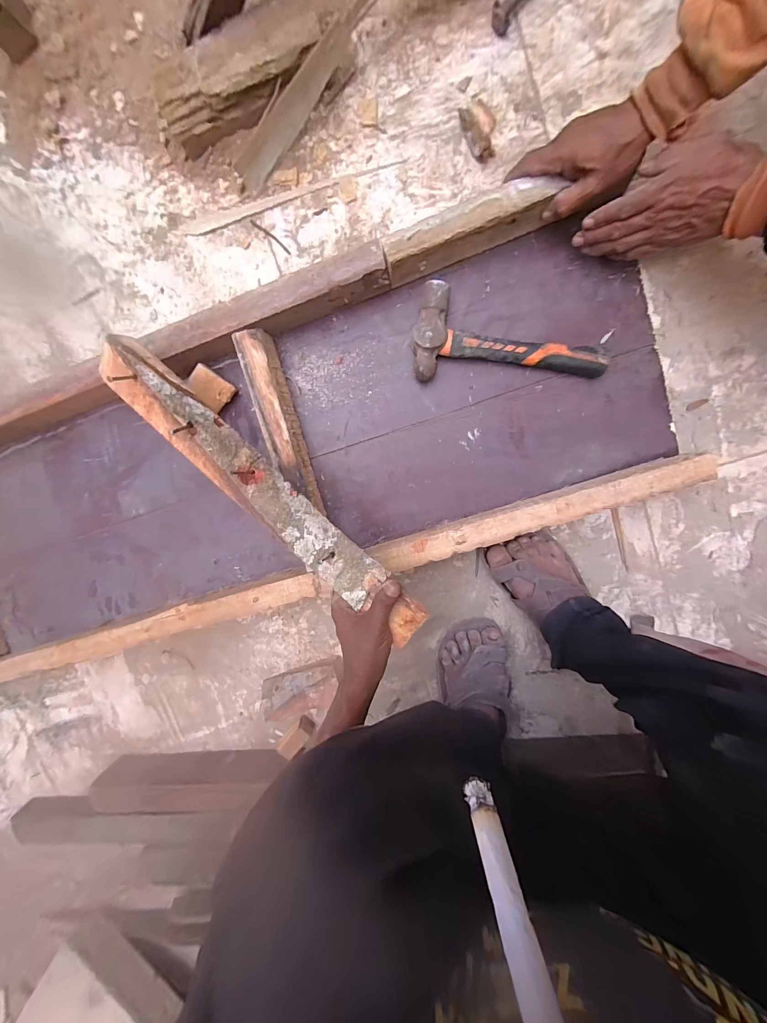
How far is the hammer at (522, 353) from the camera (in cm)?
46.8
